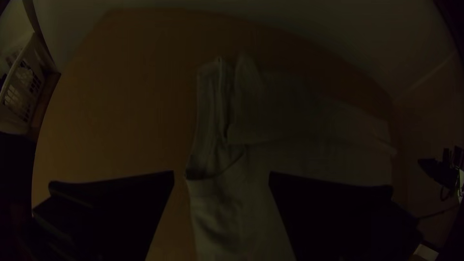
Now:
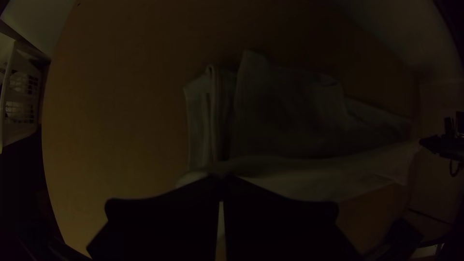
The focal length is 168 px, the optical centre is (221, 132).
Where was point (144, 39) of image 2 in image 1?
[165, 45]
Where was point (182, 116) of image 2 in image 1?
[192, 94]
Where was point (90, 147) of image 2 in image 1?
[102, 113]
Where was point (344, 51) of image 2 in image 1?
[311, 65]
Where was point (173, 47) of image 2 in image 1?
[186, 52]
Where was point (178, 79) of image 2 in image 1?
[190, 71]
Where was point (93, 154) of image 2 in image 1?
[102, 119]
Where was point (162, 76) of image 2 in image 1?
[177, 67]
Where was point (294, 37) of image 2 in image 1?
[271, 54]
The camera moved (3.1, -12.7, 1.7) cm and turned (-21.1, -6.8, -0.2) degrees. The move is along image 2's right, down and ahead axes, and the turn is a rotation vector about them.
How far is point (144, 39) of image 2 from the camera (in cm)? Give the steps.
In image 1: (165, 45)
Lens distortion: too large to triangulate
Depth by eye ≈ 19.0 cm
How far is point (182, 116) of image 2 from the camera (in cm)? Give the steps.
In image 1: (192, 94)
Lens distortion: small
Without the rotation = (192, 94) rotated by (21.1, 6.8, 0.2) degrees = (210, 20)
Shift in y = 20 - 116 = -96 px
Pixels from centre = 20 - 132 = -112 px
Depth = (focal length × move down - pixels from centre × move ahead) / shift = (168 × (-12.7) - (-112) × 1.7) / (-96) = (-2133.6 - (-190.4)) / (-96) = -1943.2 / (-96) = 20.2 cm
